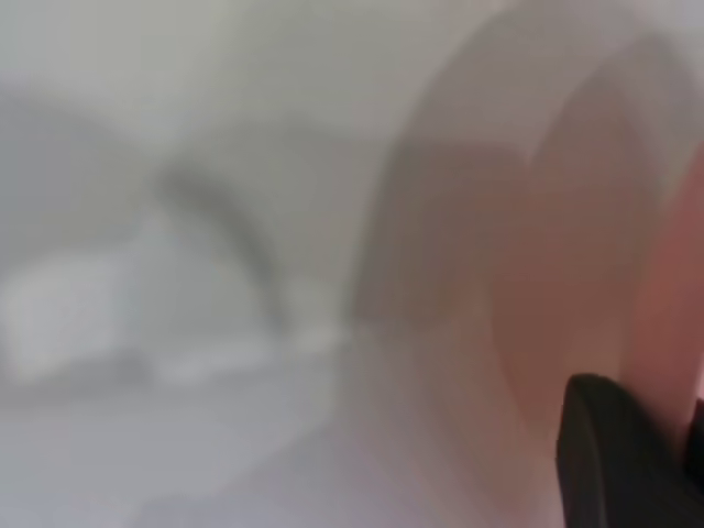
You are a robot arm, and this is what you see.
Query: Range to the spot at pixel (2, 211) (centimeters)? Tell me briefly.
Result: Looking through the camera, the spot at pixel (2, 211) is about 13.7 cm away.
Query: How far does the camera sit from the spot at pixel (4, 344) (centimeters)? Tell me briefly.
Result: Measured from the camera, the spot at pixel (4, 344) is 14.1 cm away.
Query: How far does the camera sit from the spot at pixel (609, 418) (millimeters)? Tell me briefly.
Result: Relative to the camera, the spot at pixel (609, 418) sits at a depth of 107 mm.
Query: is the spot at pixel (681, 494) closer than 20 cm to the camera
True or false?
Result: True.
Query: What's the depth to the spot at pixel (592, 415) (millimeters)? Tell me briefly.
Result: Seen from the camera, the spot at pixel (592, 415) lies at a depth of 110 mm.
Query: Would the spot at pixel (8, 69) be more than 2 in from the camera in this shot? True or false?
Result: True.
